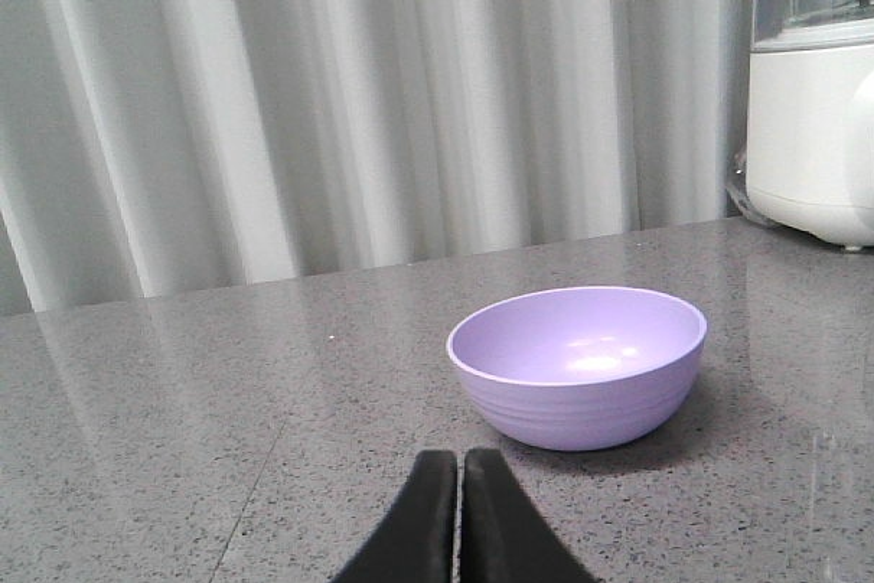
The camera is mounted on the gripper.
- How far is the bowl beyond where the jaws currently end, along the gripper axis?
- Around 296 millimetres to go.
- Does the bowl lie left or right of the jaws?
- Hmm, right.
